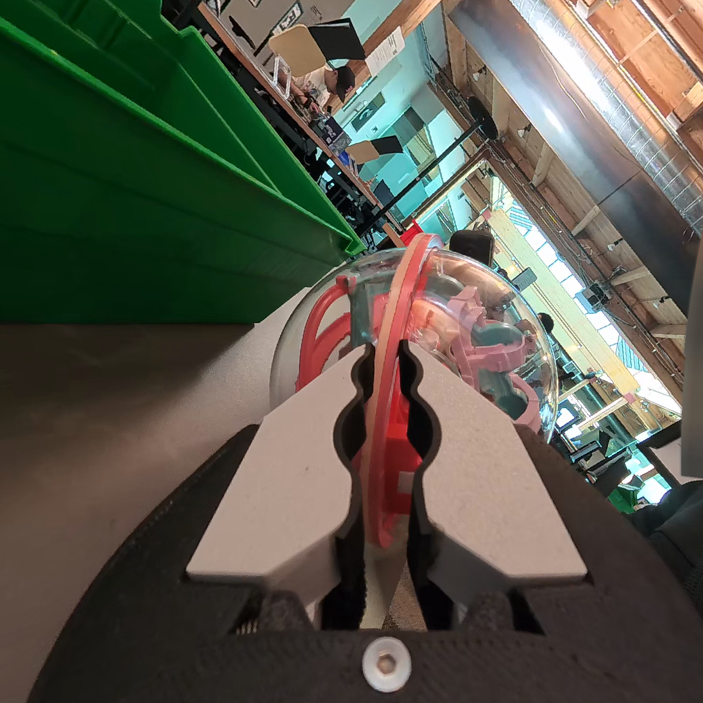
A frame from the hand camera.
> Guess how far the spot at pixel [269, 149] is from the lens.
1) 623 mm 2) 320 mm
2) 320 mm
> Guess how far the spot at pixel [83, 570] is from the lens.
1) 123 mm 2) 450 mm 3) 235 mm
1) 123 mm
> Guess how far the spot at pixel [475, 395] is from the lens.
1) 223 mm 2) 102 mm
2) 102 mm
